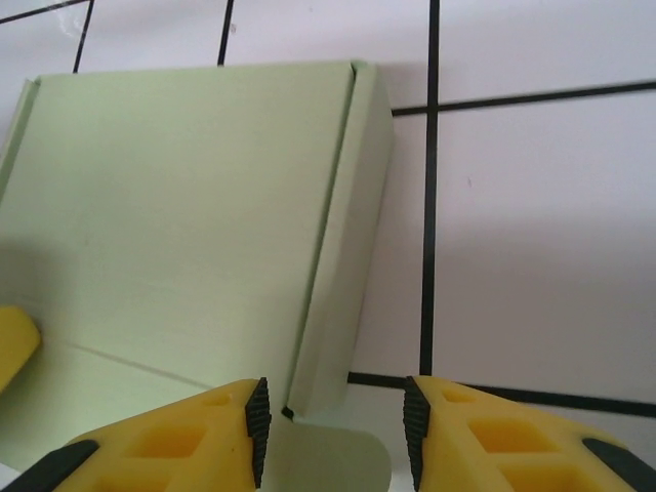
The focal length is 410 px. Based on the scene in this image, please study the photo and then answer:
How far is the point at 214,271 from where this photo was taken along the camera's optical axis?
0.12 metres

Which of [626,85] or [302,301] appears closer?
[302,301]

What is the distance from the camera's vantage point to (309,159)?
0.12 metres

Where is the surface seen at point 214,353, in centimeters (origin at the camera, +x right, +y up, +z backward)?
(-3.3, -3.0, -11.6)

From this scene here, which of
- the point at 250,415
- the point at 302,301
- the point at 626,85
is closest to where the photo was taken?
the point at 250,415

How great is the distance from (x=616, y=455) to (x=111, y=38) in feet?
0.91

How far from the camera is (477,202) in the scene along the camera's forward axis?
0.457ft

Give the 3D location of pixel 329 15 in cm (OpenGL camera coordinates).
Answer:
(0.1, 10.4, -17.9)

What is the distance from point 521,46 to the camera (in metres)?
0.15

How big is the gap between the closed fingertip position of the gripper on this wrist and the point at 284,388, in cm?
2.0

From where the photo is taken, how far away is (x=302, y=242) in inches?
4.52

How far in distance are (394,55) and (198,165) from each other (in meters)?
0.09

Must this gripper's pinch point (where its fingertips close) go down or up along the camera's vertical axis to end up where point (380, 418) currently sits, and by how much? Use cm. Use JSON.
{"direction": "down", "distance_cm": 2.1}

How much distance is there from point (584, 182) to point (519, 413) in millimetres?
92

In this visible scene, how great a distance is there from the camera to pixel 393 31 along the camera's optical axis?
0.17 metres

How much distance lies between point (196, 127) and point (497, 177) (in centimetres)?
10.4

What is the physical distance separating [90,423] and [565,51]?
0.20 metres

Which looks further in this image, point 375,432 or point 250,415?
point 375,432

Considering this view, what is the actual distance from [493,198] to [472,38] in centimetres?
6.5

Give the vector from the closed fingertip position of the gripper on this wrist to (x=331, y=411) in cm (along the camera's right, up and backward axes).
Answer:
(-0.1, -2.1, -4.6)

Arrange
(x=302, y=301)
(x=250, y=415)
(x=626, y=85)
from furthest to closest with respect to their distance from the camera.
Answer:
(x=626, y=85) → (x=302, y=301) → (x=250, y=415)

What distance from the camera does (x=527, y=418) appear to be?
6.9cm

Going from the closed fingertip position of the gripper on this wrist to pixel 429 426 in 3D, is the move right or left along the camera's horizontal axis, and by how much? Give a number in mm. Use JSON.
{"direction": "right", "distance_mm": 17}

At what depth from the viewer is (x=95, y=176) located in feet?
0.48

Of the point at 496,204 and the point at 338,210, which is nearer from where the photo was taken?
the point at 338,210

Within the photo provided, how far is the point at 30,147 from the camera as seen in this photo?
0.16 m

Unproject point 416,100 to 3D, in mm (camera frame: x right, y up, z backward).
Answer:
(34, 57, -155)
